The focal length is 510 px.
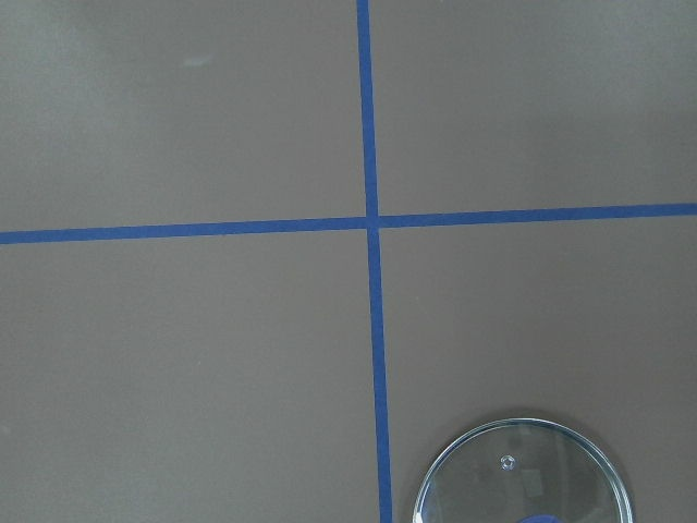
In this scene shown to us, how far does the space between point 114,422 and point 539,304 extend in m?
0.364

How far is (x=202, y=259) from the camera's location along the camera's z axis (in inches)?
16.68

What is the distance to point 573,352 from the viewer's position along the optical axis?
1.366ft

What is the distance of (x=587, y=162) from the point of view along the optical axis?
425 millimetres

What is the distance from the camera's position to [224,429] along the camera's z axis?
41.5 cm

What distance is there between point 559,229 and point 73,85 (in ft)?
1.414

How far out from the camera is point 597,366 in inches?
16.36

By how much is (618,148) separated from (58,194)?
0.475 meters

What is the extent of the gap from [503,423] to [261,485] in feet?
0.665

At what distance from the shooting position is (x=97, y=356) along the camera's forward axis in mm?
420

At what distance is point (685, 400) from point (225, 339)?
38.1 centimetres

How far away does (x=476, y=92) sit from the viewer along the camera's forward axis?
1.409ft

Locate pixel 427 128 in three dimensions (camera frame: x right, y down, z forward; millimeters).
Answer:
(67, -115, 428)

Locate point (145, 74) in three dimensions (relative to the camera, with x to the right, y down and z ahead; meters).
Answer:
(-0.174, -0.162, 0.433)

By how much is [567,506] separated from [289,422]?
23.3cm

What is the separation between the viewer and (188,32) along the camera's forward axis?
0.435m

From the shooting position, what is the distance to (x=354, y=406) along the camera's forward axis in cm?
41.5

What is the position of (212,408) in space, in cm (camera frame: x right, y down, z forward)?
(-11.2, 11.9, 41.6)
